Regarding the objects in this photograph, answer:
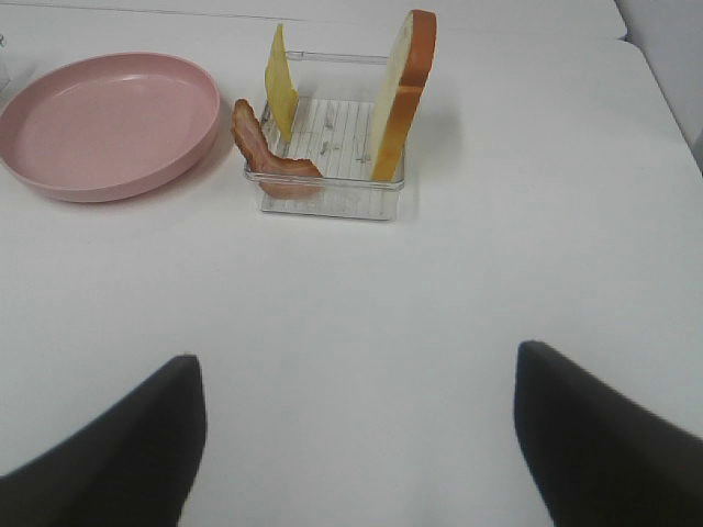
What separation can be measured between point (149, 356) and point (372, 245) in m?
0.19

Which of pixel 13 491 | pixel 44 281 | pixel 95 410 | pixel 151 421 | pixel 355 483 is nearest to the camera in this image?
pixel 13 491

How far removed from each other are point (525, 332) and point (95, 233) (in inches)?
14.03

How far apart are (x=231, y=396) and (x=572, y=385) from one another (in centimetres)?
30.9

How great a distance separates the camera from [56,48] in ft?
2.10

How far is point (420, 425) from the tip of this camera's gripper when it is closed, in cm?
25.8

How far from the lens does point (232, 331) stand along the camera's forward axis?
404 mm

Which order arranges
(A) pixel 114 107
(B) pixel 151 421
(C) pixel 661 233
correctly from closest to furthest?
(B) pixel 151 421 → (C) pixel 661 233 → (A) pixel 114 107

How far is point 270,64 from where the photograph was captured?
0.50 metres

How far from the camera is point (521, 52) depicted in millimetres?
654

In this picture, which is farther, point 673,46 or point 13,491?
point 673,46

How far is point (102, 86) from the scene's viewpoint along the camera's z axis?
0.58 meters

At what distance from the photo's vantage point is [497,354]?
394 millimetres

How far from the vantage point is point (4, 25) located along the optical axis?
2.208ft

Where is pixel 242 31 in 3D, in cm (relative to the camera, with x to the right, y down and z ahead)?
(-13.3, -25.9, 67.4)

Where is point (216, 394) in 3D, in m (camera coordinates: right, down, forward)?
(-0.091, 0.102, 0.372)

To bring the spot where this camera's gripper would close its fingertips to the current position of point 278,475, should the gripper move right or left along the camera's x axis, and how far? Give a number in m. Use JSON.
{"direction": "left", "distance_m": 0.045}

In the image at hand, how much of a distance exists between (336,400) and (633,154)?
382mm

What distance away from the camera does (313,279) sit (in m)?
0.43

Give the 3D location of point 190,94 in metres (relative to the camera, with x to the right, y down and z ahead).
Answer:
(-0.168, -0.155, 0.576)

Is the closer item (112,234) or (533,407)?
(533,407)

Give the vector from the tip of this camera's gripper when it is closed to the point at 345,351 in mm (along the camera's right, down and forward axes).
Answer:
(-5, 46, 273)

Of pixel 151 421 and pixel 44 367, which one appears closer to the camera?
pixel 151 421

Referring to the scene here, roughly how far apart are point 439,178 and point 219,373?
0.872 ft

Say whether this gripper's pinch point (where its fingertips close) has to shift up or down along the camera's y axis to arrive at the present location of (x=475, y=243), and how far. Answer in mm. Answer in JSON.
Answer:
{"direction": "up", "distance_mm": 32}

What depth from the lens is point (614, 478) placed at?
0.08 m

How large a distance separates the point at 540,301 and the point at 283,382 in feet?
0.67
